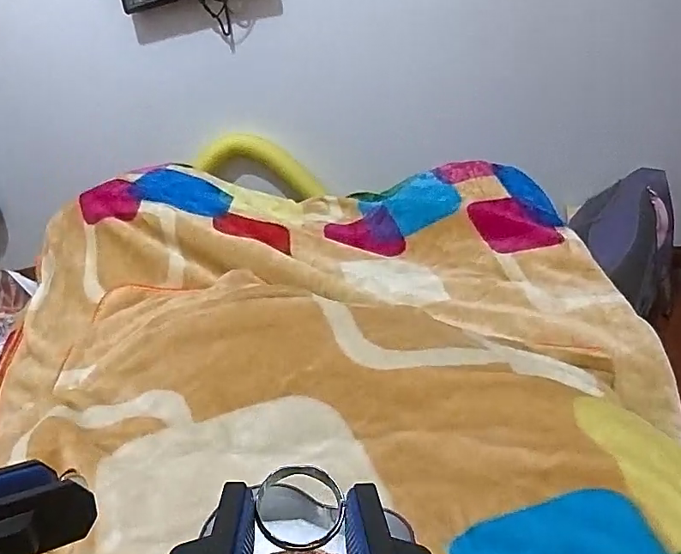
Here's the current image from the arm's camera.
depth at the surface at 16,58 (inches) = 52.8
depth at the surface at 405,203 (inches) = 30.6
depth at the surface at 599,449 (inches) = 10.3
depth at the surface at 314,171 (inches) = 59.8
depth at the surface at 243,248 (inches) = 24.6
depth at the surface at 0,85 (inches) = 54.2
